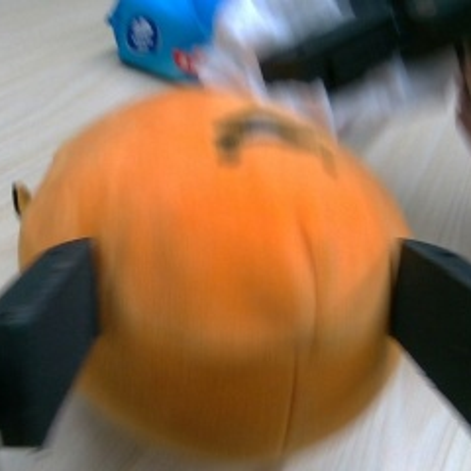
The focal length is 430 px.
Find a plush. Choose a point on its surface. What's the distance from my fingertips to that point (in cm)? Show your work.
Where the fingertips would meet: pixel (242, 264), depth ≈ 11.4 cm
Plush: pixel (212, 265), depth ≈ 8.3 cm
Forward = object depth - fingertip depth = 8.3 - 11.4 = -3.1 cm
Right of the fingertips ≈ -0.8 cm
Down from the fingertips ≈ -0.2 cm
Distance = √(forward² + right² + down²) = √((-3.1)² + (-0.8)² + (-0.2)²) = 3.2 cm
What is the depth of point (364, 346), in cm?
9.0
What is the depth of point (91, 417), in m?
0.15
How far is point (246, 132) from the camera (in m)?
0.11
